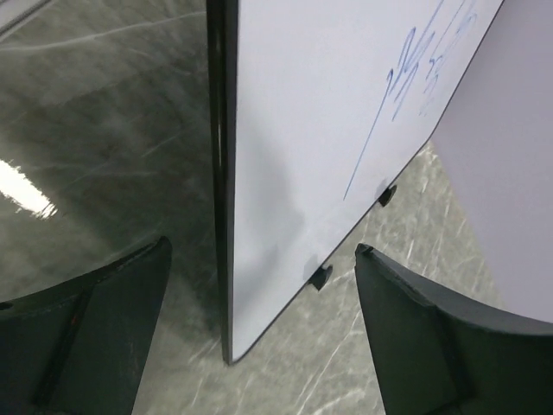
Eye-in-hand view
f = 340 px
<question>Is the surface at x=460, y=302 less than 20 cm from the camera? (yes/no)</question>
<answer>yes</answer>
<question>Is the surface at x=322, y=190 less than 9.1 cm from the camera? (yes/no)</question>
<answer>no</answer>
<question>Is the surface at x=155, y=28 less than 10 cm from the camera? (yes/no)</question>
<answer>no</answer>
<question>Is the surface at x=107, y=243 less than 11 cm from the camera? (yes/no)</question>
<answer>no</answer>
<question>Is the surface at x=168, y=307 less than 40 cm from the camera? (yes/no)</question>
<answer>yes</answer>
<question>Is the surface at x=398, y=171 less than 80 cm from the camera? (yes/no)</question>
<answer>yes</answer>
